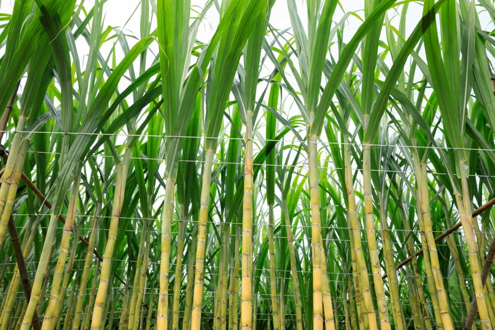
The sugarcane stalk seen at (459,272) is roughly 4 cm across.
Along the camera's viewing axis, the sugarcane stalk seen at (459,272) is 335 cm out.
